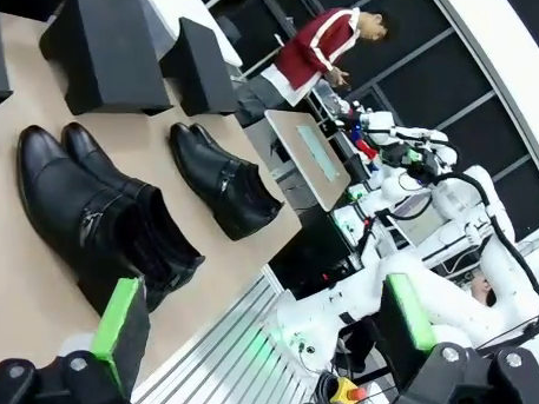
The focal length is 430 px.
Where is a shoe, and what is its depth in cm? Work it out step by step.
Location: (211, 173)
Edge pixels: (177, 123), (259, 230)
Apparent size = sqrt((259 - 177)^2 + (230 - 123)^2) = 135 px
Actual size: about 26.9 cm
Depth = focal length * actual size / apparent size = 430 * 26.9 / 135 = 85.7 cm
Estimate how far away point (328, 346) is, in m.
1.03
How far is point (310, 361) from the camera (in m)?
1.02
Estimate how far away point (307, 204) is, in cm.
217.4
